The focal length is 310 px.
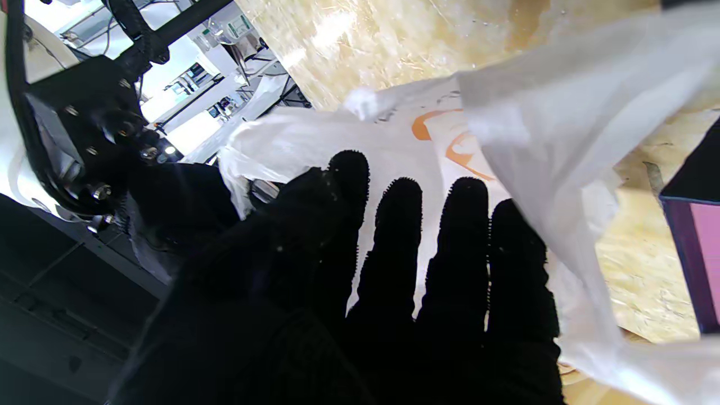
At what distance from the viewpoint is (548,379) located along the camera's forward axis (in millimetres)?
89

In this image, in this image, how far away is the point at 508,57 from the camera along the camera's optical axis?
0.240 m

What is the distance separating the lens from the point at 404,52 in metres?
0.335

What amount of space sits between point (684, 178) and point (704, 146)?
2.3cm

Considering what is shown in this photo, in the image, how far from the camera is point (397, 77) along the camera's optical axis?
0.380 m

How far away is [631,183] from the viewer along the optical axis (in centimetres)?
23.6

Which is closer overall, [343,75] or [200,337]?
[200,337]

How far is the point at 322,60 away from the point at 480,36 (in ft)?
1.074

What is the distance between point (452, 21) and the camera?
25.7 centimetres

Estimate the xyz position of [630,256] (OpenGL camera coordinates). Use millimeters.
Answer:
(262, -47, -291)

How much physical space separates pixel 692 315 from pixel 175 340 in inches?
16.49

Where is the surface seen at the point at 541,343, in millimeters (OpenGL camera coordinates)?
(59, -43, -98)

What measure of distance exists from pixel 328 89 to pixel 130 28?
402 millimetres

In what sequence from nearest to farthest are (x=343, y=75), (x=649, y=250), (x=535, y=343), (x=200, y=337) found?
(x=200, y=337)
(x=535, y=343)
(x=649, y=250)
(x=343, y=75)

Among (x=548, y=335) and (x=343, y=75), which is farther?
(x=343, y=75)

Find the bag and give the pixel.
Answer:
[534, 141]

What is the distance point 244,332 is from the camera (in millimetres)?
55

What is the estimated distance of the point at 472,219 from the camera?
11.9cm
